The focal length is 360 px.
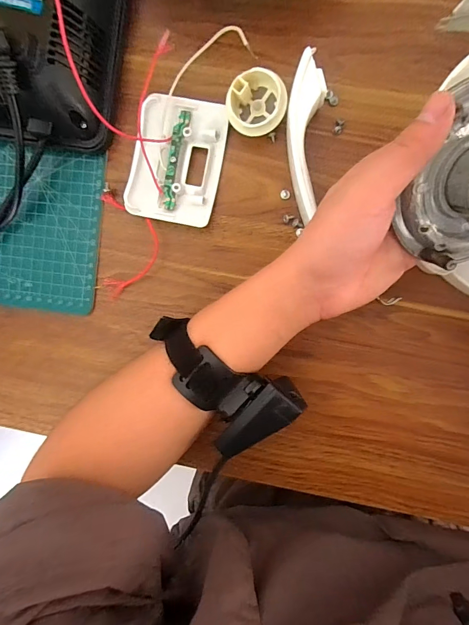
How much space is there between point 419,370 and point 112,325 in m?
0.265

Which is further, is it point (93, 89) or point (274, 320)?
point (93, 89)

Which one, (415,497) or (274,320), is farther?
(415,497)

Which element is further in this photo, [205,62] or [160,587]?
[205,62]

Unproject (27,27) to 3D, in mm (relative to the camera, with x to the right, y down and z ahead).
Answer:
(-142, -196, 247)

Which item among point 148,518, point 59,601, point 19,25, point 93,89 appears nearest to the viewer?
point 59,601

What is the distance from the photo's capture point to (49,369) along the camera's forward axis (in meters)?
0.323

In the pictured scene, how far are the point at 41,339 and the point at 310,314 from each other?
241mm

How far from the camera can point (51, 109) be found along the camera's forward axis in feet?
0.908

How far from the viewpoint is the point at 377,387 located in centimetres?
30.0

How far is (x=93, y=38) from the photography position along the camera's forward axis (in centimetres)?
27.4

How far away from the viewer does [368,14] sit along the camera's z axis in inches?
11.18

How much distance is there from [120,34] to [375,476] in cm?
43.1

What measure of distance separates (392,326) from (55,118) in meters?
0.318

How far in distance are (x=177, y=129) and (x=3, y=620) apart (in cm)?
31.8

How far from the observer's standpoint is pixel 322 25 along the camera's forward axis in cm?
28.8

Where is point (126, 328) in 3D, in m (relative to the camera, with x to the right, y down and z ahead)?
(-0.095, 0.014, 0.316)

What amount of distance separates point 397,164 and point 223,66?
0.196 metres

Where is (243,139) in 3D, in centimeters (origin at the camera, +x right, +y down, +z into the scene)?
(0.8, -14.4, 29.6)

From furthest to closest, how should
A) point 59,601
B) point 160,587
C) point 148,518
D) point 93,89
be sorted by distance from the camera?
point 93,89 > point 148,518 > point 160,587 > point 59,601

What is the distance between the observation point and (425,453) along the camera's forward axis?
299mm

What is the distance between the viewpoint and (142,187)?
0.298 metres

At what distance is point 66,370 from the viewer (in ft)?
1.061
